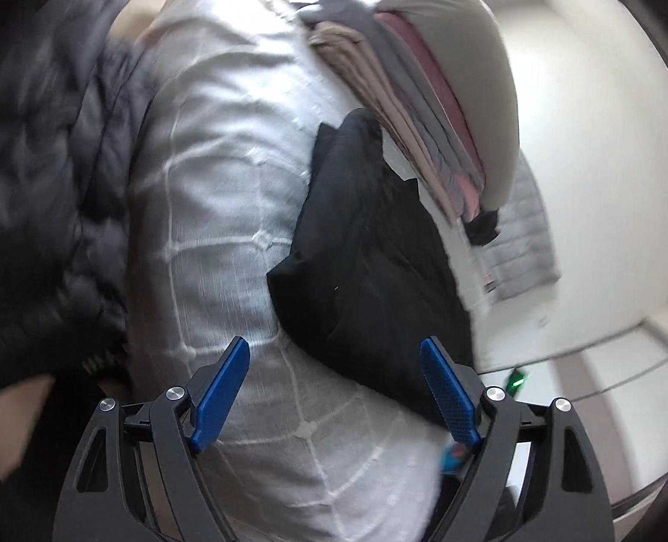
distance from the bedspread near (216, 215) to the surface at (206, 322): 72 millimetres
more distant: the surface at (220, 226) or the surface at (270, 81): the surface at (270, 81)
